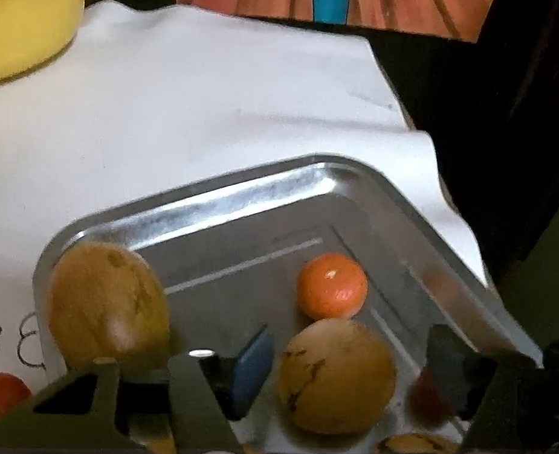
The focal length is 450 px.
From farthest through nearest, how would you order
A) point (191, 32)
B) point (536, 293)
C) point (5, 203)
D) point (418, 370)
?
point (536, 293) > point (191, 32) > point (5, 203) > point (418, 370)

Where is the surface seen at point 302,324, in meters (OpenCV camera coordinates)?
(0.010, 0.046, 0.208)

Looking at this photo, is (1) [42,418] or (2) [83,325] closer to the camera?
(1) [42,418]

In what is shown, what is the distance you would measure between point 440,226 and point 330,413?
6.27 inches

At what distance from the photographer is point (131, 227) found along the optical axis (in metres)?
0.232

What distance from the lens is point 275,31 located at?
18.45 inches

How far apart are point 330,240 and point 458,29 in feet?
2.442

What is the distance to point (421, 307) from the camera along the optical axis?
0.706ft

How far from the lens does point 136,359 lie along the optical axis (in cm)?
15.4

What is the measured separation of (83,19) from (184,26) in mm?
125

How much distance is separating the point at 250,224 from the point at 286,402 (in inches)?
4.42

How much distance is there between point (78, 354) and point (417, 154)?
0.257 meters

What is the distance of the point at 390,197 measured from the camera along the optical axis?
25.2 centimetres

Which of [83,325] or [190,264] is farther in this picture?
[190,264]

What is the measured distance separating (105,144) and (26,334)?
0.153 m

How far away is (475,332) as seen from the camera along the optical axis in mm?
200

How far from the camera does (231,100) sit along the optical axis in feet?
1.160

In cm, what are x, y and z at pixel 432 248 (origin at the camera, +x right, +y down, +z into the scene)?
(8.1, 1.1, 22.7)

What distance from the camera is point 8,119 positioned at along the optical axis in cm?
30.9

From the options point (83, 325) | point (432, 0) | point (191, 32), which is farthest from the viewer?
point (432, 0)

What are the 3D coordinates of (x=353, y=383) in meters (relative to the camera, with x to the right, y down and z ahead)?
(0.025, 0.056, 0.153)

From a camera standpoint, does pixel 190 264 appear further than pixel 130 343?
Yes

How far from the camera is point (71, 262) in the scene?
16.4 centimetres
